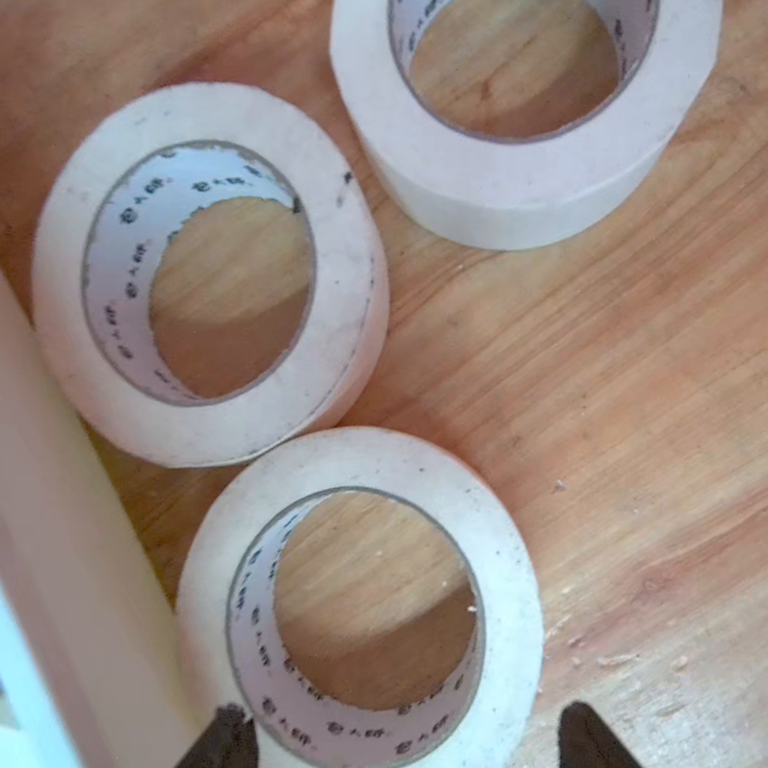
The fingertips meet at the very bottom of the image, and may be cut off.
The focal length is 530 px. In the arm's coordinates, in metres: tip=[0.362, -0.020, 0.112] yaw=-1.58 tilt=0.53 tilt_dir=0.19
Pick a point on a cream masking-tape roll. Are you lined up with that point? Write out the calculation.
Cream masking-tape roll: at (201, 145)
Spot straight below the gripper: (440, 601)
Offset right in the picture ≈ -0.077 m
Offset up in the picture ≈ 0.143 m
Picture right, in the arm's axes = (cos(yaw), sin(yaw)) = (cos(-1.58), sin(-1.58)) = (-0.009, -1.000)
Picture up, in the arm's axes = (-sin(yaw), cos(yaw)) = (1.000, -0.009)
Move = offset right × picture right + offset up × picture up = -0.077 × (-0.009, -1.000) + 0.143 × (1.000, -0.009) = (0.144, 0.076) m
New position = tip + move = (0.362, -0.020) + (0.144, 0.076) = (0.506, 0.056) m
Distance to move = √(0.144² + 0.076²) = 0.163 m
Lined up (within 0.02 m)? 0.163 ≥ 0.02, so no
